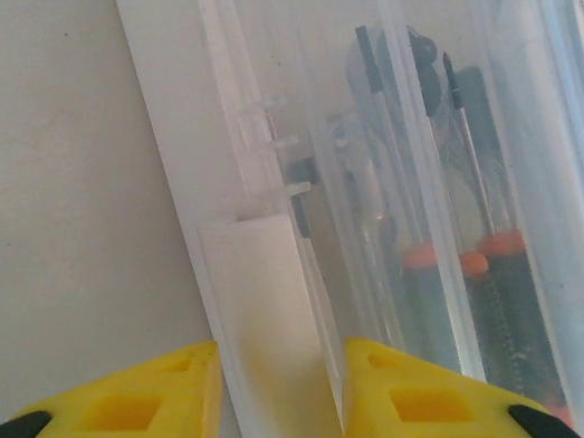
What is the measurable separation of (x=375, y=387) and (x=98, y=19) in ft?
0.477

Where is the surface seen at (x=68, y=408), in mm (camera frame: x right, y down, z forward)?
(-33, 28, 65)

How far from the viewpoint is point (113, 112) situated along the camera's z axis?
146mm

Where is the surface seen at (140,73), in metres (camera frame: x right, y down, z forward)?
(-0.052, -0.050, 0.145)

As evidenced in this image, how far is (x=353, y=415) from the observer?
0.076 metres

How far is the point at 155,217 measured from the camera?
153 mm

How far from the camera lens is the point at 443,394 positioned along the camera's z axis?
0.072 m

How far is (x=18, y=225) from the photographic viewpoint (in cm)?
12.7

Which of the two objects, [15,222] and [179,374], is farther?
[15,222]

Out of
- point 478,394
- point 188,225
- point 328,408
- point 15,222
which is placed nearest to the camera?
point 478,394

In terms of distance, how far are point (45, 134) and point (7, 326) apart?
2.32 inches

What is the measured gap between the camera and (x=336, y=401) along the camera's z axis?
0.094 m

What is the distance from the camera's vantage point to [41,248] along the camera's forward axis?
0.131m

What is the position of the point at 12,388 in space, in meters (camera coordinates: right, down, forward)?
(-0.081, 0.049, 0.124)

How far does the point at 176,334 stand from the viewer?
0.154 m

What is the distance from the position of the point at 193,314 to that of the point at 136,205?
0.044 metres

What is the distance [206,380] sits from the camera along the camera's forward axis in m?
0.077

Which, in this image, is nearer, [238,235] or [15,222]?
[238,235]

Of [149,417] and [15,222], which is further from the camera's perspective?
[15,222]

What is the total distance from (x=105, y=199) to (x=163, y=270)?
0.032 meters

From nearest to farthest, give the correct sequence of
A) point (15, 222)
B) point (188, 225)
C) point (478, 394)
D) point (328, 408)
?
point (478, 394) → point (328, 408) → point (15, 222) → point (188, 225)

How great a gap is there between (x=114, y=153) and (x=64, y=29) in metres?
0.044

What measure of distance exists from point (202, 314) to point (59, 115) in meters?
0.084
